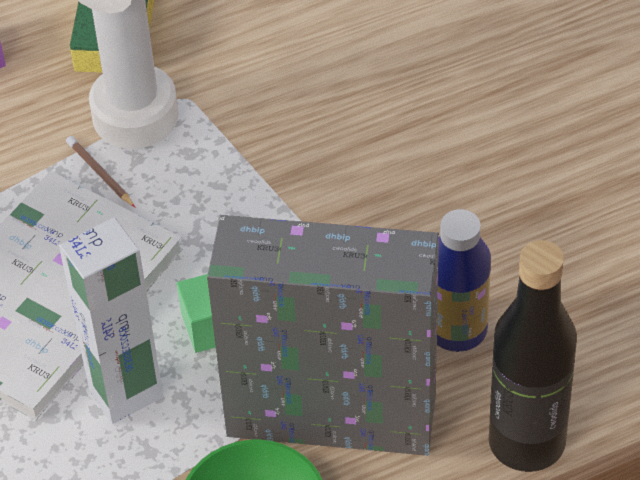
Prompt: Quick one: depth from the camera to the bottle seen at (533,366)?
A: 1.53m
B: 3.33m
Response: A

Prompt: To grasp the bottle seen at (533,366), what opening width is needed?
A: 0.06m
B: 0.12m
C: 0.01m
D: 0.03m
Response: A

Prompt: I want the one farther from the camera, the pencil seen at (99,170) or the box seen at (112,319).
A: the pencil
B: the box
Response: A

